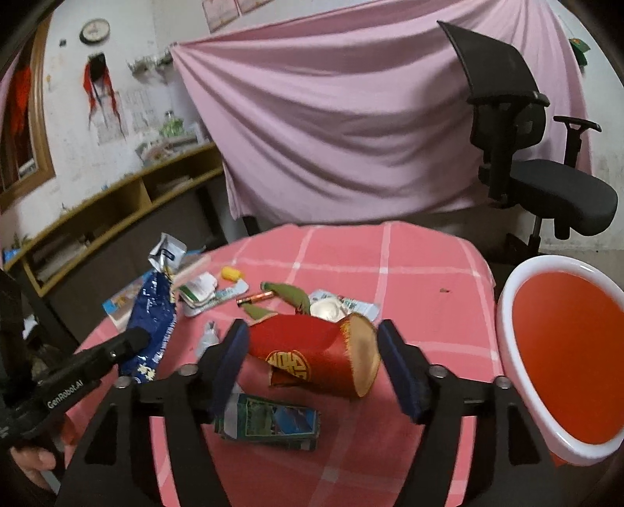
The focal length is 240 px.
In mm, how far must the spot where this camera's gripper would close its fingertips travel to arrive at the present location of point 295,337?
12

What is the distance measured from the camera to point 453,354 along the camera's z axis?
142 mm

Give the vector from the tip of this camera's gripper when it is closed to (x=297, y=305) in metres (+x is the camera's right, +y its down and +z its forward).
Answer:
(-0.012, 0.005, 0.088)

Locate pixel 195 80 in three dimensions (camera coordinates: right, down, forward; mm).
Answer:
(-552, -866, 813)

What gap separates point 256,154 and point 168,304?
95.7 cm

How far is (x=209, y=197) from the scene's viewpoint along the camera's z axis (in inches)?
51.87

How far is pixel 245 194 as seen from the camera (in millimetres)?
1081

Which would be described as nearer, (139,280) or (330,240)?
(330,240)

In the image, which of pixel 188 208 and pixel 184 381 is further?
pixel 188 208

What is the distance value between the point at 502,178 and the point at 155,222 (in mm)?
1429

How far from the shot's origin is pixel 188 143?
946 millimetres

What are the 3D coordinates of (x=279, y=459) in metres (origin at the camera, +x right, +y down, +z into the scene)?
(-0.018, 0.120, 0.106)

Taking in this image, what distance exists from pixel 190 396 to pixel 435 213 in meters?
1.098

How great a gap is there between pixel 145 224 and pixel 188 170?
0.356 m

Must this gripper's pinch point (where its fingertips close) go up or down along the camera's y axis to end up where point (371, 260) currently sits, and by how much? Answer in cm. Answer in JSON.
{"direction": "up", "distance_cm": 3.6}

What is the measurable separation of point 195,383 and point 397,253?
24.4 cm

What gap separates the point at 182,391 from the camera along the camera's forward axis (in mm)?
59

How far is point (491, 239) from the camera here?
0.897m

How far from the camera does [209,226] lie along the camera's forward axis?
4.630 ft

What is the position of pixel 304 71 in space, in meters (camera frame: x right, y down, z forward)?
(-0.022, -0.765, 0.748)

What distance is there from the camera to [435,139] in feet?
2.410

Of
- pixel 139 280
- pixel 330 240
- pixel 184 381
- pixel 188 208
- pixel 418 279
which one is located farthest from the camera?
pixel 188 208

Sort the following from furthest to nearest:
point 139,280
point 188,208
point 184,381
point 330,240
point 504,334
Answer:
point 188,208 → point 139,280 → point 330,240 → point 504,334 → point 184,381

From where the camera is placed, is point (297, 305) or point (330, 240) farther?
point (330, 240)

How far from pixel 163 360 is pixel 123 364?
54mm

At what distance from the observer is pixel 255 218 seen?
1292 millimetres

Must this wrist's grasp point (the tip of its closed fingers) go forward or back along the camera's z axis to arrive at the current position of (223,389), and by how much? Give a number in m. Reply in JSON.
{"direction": "back", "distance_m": 0.055}
